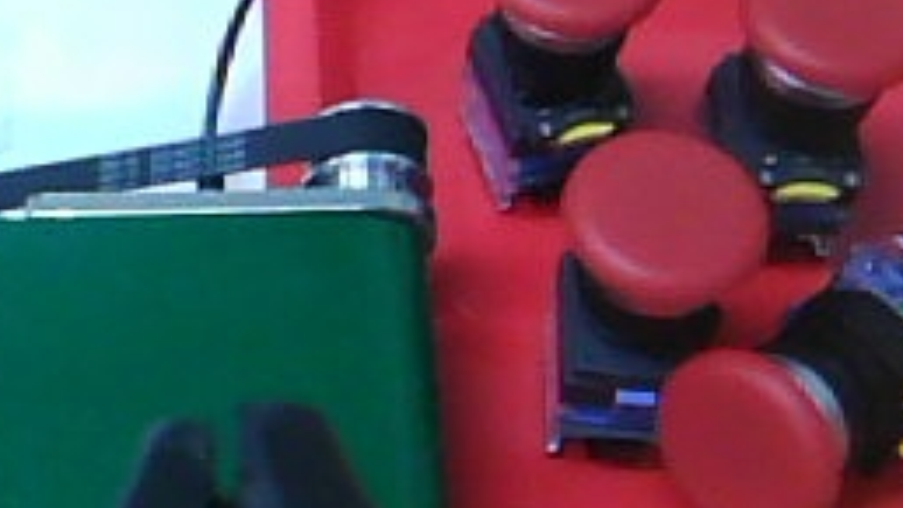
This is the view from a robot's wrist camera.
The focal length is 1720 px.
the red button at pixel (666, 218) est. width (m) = 0.036
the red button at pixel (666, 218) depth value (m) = 0.324
